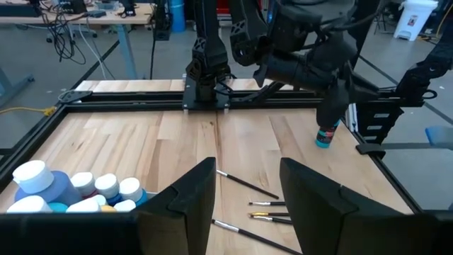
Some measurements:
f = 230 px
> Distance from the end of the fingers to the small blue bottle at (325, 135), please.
44.0 centimeters
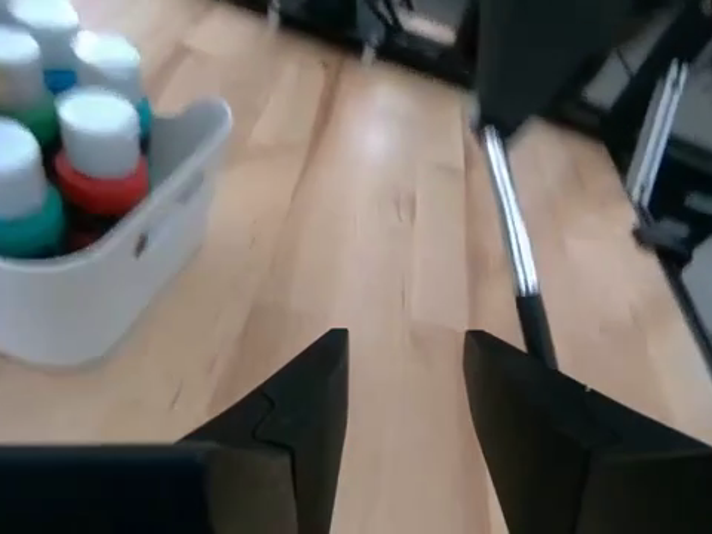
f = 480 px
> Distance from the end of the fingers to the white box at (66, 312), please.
14.0 centimeters
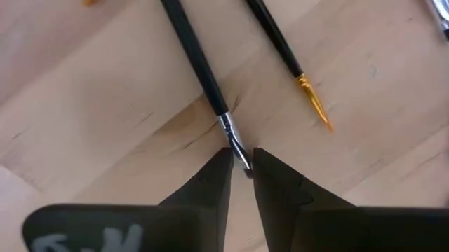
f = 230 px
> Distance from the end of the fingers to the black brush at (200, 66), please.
5.1 centimeters
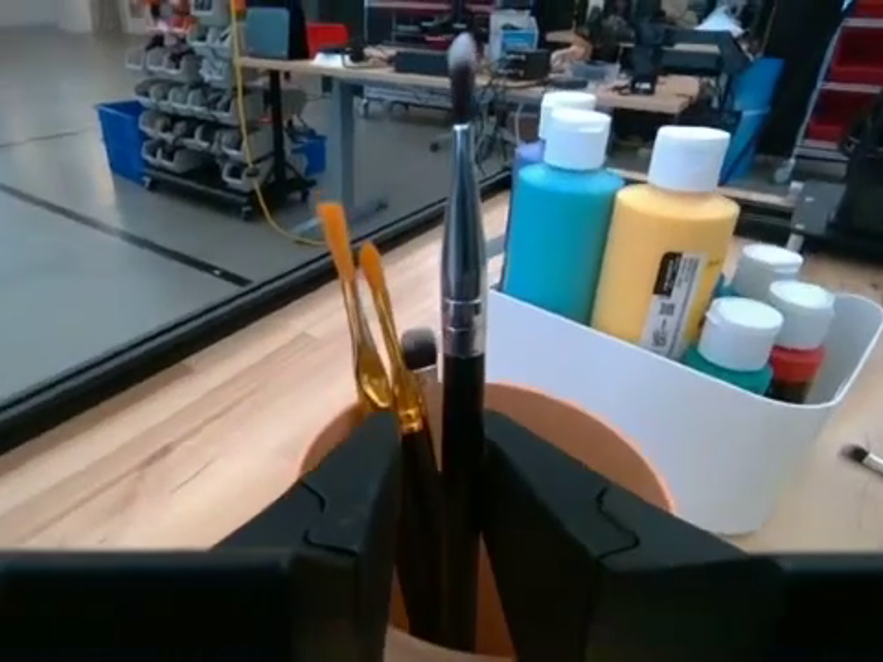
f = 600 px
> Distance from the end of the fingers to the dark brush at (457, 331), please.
2.6 centimeters
